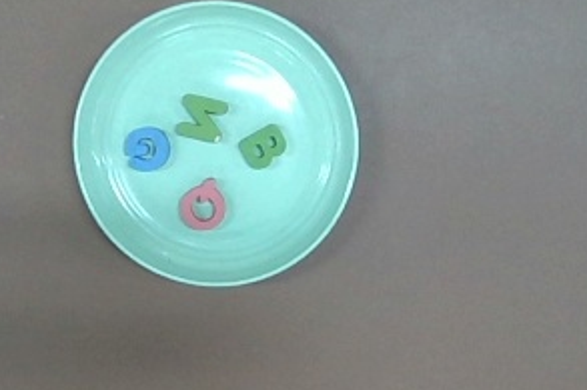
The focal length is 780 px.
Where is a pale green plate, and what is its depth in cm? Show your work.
Location: (213, 121)
Edge pixels: (75, 144), (357, 144)
Apparent size = 357 - 75 = 282 px
True size ≈ 19.8 cm
Distance from the camera = focal length · true size / apparent size = 780 · 19.8 / 282 = 54.8 cm
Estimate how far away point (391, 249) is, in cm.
57.5
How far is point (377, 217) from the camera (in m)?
0.57
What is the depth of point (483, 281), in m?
0.58
